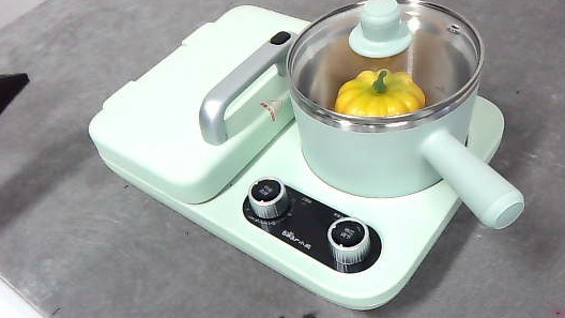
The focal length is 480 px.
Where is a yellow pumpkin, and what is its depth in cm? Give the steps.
Location: (382, 92)
Opposite edges: (339, 94), (421, 90)
Size in the image = √((421 - 339)² + (94 - 90)²) = 82 px
Actual size ≈ 7.2 cm
Distance = focal length · actual size / size in the image = 480 · 7.2 / 82 = 42.1 cm
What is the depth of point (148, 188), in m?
0.474
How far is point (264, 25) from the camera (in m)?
0.537
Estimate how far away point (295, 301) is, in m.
0.431
